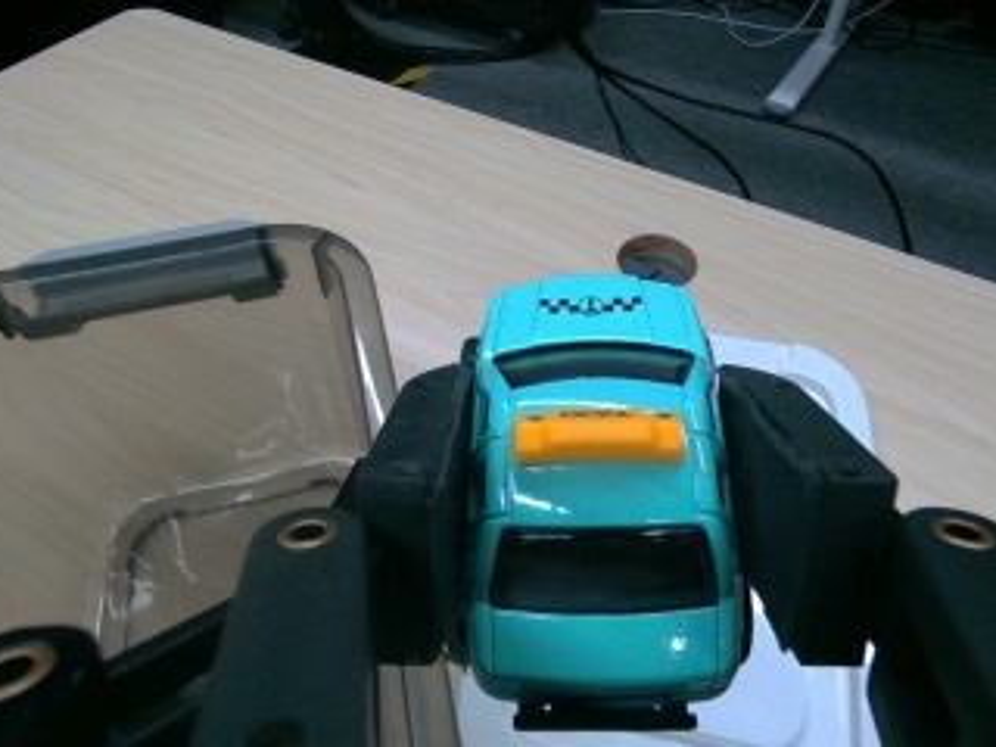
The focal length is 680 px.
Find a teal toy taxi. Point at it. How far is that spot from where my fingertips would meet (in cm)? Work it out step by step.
Where the fingertips would meet: at (590, 412), depth ≈ 11.2 cm
Teal toy taxi: at (608, 599), depth ≈ 8.0 cm
Ahead = object depth − fingertip depth = 8.0 − 11.2 = -3.2 cm
Right of the fingertips ≈ 0.0 cm
Down from the fingertips ≈ 2.0 cm
Total distance = √(ahead² + right² + down²) = √((-3.2)² + 0.0² + 2.0²) = 3.8 cm
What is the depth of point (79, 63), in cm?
55.7
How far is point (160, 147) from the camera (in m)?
0.49
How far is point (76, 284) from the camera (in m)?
0.24
